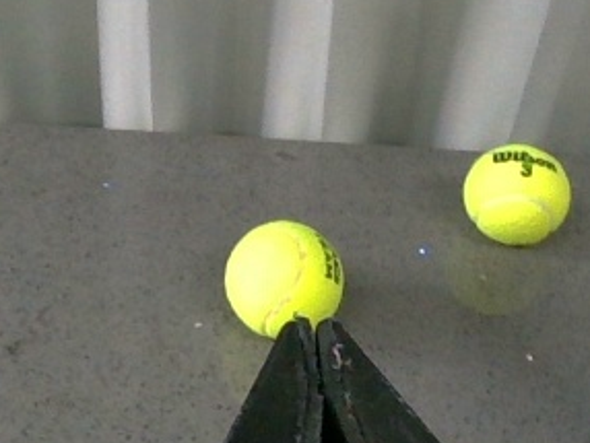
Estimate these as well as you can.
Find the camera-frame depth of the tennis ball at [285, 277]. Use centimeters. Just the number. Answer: 44.7
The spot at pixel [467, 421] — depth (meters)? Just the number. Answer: 0.449
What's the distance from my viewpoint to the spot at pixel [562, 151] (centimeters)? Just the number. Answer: 71.6
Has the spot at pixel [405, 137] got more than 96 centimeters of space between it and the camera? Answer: No.
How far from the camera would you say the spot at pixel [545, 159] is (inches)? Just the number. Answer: 22.2
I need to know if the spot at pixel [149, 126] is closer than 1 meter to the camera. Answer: Yes.
